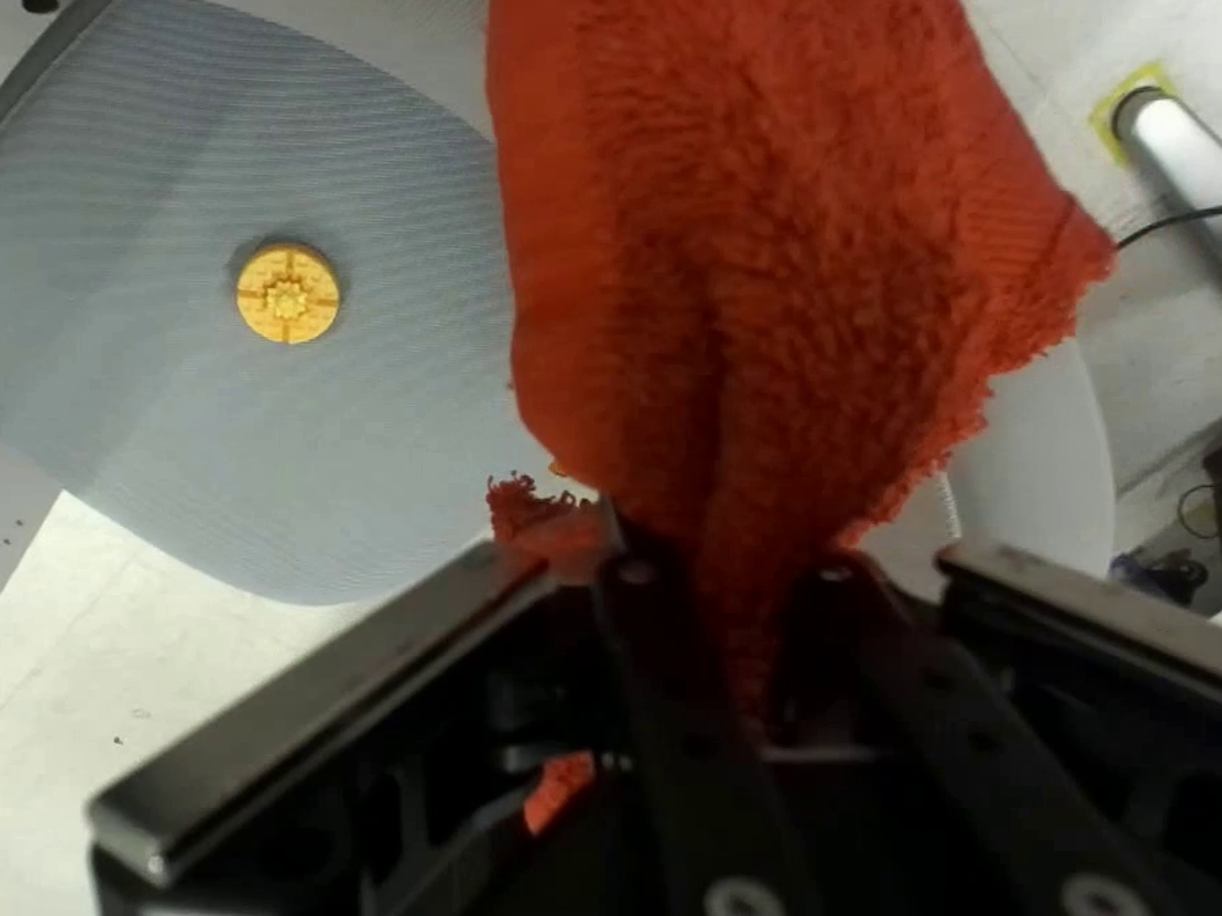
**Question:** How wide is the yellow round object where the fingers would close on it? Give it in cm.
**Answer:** 7.0cm

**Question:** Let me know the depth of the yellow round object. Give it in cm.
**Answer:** 69.3cm

